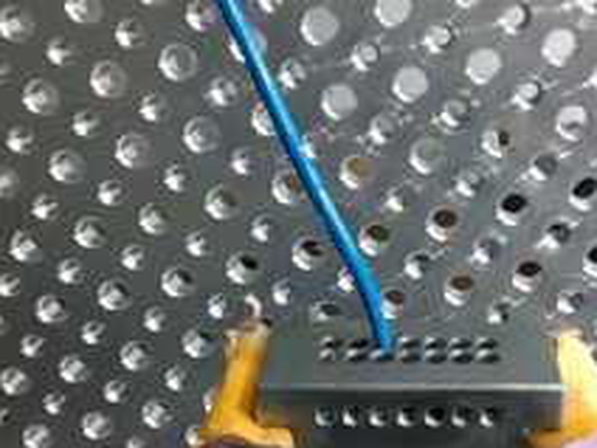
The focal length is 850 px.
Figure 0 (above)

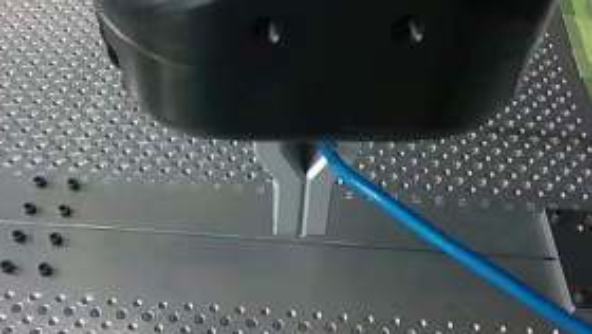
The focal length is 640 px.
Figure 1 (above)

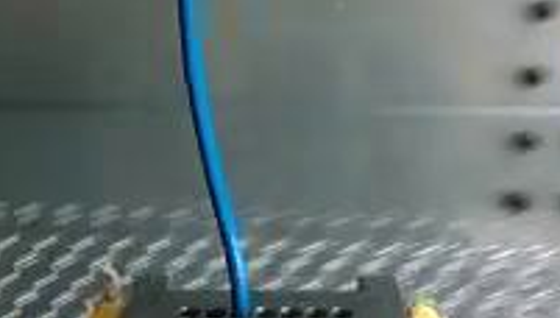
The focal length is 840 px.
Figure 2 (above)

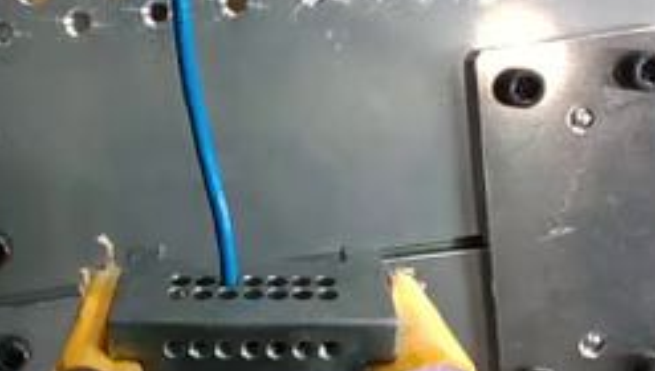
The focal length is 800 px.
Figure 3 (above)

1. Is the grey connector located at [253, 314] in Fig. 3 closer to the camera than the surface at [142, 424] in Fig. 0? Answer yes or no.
Yes.
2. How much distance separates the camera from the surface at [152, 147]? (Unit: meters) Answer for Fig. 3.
0.205 m.
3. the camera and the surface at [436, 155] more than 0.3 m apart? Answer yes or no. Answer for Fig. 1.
Yes.
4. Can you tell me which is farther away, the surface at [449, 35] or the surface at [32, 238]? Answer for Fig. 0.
The surface at [32, 238].
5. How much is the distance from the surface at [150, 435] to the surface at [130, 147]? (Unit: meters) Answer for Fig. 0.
0.091 m.
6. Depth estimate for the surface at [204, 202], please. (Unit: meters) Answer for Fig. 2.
0.425 m.
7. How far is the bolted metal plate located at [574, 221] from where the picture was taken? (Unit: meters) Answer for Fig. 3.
0.216 m.
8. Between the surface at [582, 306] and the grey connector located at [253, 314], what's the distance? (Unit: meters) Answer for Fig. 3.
0.135 m.
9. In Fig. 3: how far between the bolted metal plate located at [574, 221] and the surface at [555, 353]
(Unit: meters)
0.037 m.
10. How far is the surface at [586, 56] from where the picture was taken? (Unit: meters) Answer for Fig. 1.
0.740 m.
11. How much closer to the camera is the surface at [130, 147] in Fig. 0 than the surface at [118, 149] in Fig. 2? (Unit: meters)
0.176 m.
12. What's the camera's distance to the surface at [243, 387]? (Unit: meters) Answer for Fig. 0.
0.122 m.
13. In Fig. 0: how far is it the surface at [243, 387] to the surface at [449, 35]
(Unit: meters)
0.132 m.
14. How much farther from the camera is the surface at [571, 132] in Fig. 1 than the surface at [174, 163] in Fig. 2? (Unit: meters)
0.232 m.
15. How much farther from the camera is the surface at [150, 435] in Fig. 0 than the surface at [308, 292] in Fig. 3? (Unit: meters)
0.154 m.
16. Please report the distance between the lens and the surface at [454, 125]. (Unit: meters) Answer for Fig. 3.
0.212 m.
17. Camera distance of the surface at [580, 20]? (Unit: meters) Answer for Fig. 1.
0.786 m.
